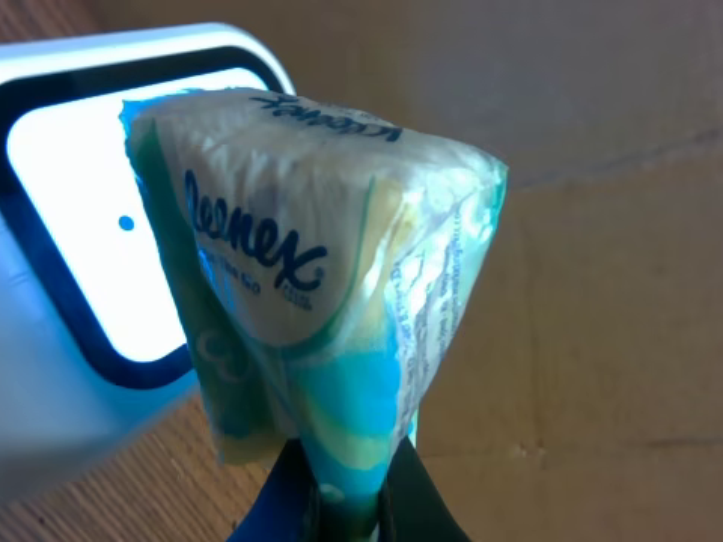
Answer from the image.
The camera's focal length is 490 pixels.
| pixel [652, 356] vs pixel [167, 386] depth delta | 9.2 cm |
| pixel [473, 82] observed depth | 18.1 cm |
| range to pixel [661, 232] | 18.3 cm |
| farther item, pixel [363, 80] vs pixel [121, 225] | pixel [363, 80] |
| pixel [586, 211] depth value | 18.8 cm |
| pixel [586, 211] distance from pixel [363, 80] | 10.1 cm |
